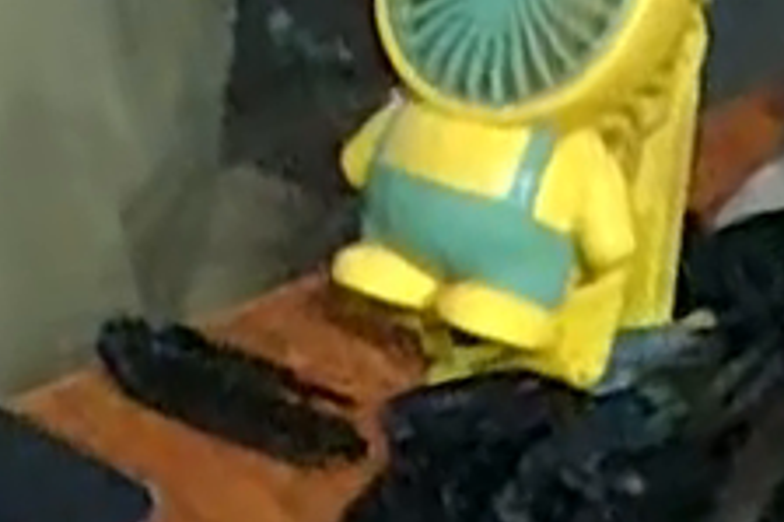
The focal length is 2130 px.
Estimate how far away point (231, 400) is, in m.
0.524
